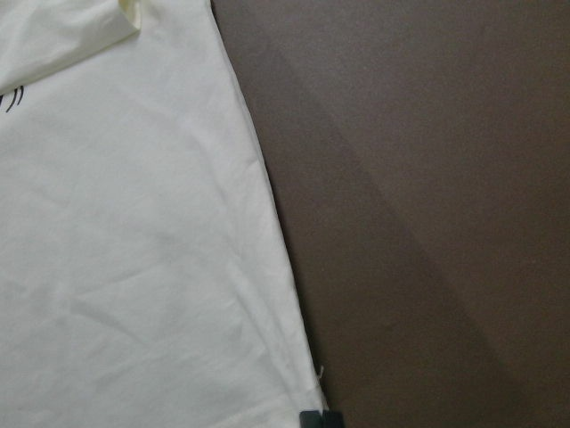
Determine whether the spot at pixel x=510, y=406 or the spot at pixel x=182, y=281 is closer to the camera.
spot at pixel x=510, y=406

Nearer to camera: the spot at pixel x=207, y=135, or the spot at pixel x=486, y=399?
spot at pixel x=486, y=399

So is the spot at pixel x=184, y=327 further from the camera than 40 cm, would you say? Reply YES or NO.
NO

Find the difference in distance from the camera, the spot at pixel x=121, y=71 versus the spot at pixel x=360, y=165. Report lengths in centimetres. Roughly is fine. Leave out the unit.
5

